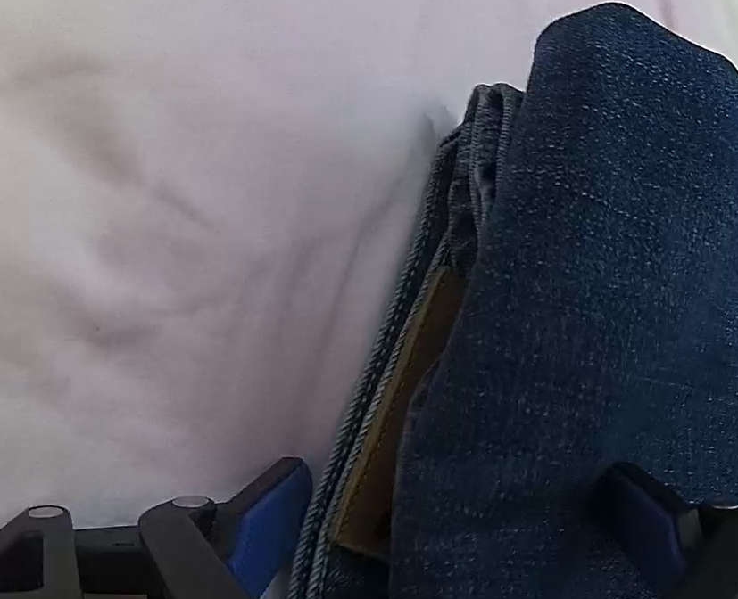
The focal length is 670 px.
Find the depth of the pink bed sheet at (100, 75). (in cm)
Seen from the camera, the pink bed sheet at (100, 75) lies at a depth of 12.8 cm.
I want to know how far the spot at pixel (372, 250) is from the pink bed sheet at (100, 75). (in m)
Measured in 3D, the distance from the spot at pixel (372, 250) to the pink bed sheet at (100, 75) is 0.076 m.
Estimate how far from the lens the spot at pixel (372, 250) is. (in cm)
The camera is separated from the spot at pixel (372, 250) by 15.8 cm.
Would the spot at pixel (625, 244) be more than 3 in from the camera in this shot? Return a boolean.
true
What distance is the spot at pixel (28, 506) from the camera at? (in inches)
The spot at pixel (28, 506) has a depth from the camera of 4.1 in.
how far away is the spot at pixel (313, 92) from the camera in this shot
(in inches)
Looking through the camera, the spot at pixel (313, 92) is about 6.3 in away.
